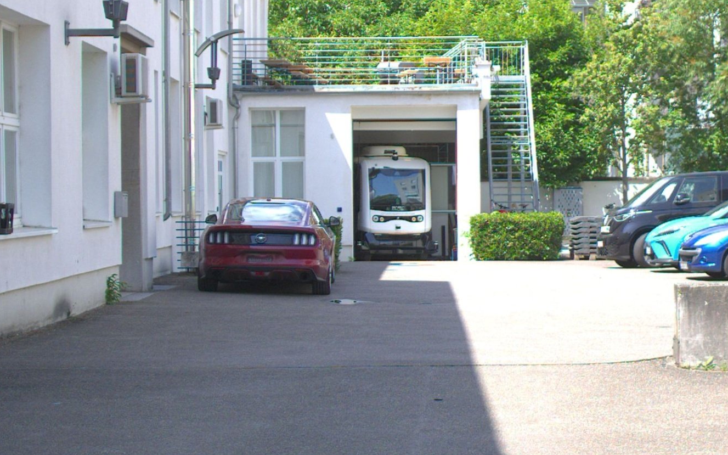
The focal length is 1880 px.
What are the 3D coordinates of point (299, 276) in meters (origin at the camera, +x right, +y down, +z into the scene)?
(-0.91, 0.68, 26.50)

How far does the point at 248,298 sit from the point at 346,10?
49.2 m

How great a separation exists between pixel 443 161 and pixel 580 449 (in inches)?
1731

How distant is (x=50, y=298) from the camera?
63.0ft

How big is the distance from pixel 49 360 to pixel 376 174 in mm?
29613

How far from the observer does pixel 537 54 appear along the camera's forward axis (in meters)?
54.4

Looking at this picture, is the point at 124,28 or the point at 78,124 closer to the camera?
the point at 78,124

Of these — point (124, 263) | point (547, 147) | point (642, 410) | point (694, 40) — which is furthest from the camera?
point (547, 147)

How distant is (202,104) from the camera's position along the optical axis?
34.8m

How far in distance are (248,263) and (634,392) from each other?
13629 millimetres

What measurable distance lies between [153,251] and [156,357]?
10.8 meters

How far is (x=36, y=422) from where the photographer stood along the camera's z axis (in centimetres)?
1222

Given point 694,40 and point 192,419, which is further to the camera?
point 694,40

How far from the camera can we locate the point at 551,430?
1147 cm

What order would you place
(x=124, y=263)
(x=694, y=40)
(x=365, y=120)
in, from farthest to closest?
(x=694, y=40), (x=365, y=120), (x=124, y=263)

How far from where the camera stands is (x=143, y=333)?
18789 mm

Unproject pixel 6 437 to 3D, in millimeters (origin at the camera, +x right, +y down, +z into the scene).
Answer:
(-2165, 1264, 11470)

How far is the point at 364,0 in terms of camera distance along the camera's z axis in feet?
232

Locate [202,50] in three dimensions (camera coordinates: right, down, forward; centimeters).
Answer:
(-299, -326, 3480)

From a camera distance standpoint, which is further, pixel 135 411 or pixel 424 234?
pixel 424 234

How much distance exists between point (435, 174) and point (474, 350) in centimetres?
2957

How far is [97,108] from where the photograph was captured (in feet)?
76.3

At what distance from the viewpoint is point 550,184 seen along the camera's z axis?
54.5 metres
